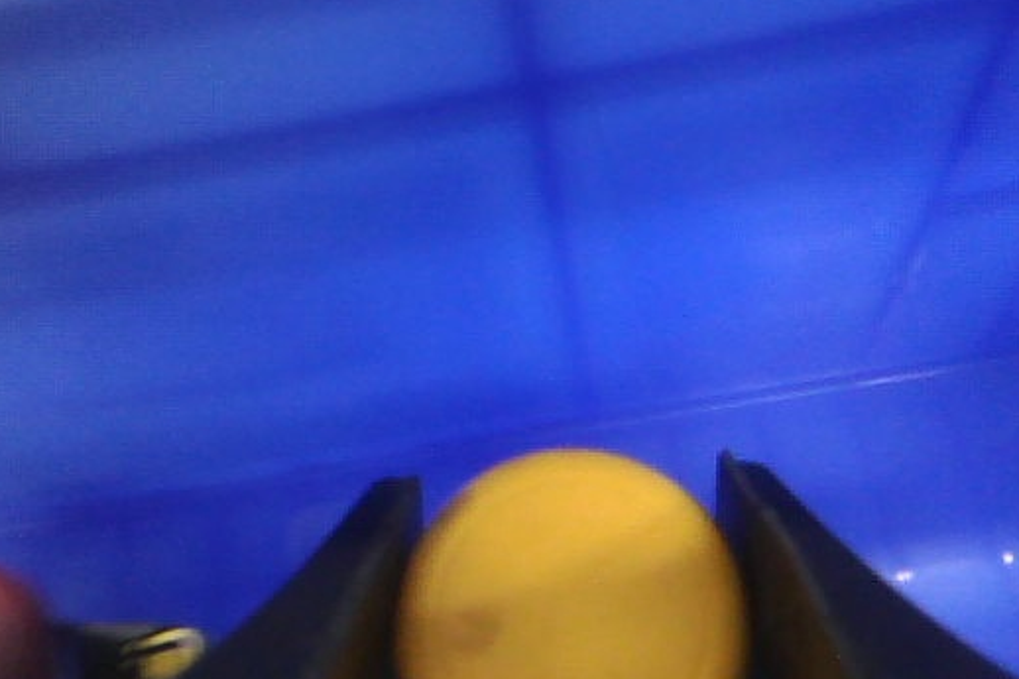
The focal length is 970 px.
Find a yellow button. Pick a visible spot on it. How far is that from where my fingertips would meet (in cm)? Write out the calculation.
Where the fingertips would meet: pixel (575, 544), depth ≈ 11.7 cm
Yellow button: pixel (571, 607), depth ≈ 10.0 cm
Forward = object depth - fingertip depth = 10.0 - 11.7 = -1.7 cm
Right of the fingertips ≈ -0.1 cm
Down from the fingertips ≈ 0.2 cm
Distance = √(forward² + right² + down²) = √((-1.7)² + (-0.1)² + 0.2²) = 1.7 cm
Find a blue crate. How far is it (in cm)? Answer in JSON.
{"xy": [414, 154], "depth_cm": 14.1}
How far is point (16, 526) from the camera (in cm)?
23.4
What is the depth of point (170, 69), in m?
0.121
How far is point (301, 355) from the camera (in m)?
0.184
